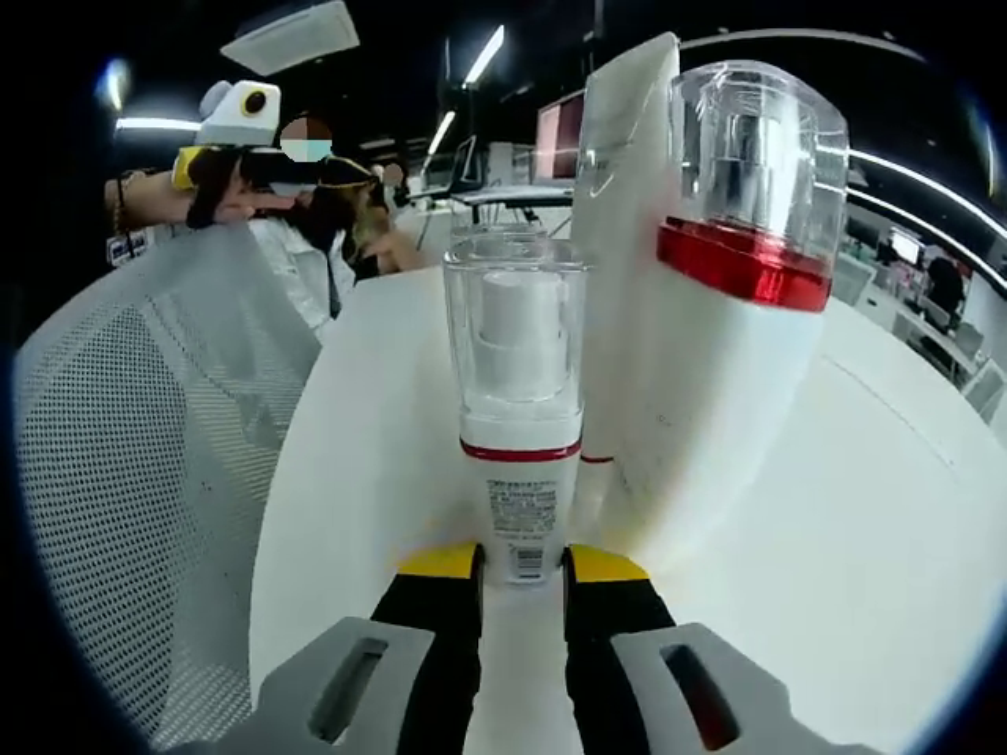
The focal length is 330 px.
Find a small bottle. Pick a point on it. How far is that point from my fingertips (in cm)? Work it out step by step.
Where the fingertips would meet: pixel (551, 527), depth: about 12.8 cm
Small bottle: pixel (515, 283), depth: about 5.2 cm
Ahead = object depth - fingertip depth = 5.2 - 12.8 = -7.6 cm
Right of the fingertips: about -1.3 cm
Down from the fingertips: about -7.3 cm
Distance = sqrt(ahead^2 + right^2 + down^2) = sqrt((-7.6)^2 + (-1.3)^2 + (-7.3)^2) = 10.6 cm
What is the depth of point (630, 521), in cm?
10.0
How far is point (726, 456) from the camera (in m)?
0.066
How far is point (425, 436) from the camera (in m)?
0.194
